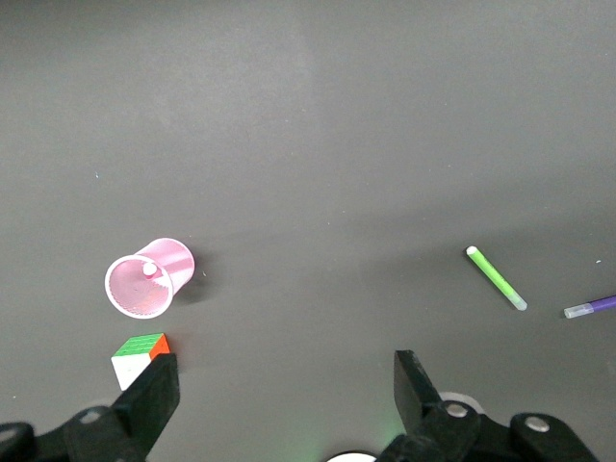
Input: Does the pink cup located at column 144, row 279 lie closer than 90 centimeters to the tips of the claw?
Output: yes
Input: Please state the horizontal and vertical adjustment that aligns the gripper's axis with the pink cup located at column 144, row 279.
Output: 23.3 centimeters to the left / 3.6 centimeters down
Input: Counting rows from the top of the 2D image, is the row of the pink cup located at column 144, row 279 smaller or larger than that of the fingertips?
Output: smaller
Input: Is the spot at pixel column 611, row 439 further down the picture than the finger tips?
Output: yes
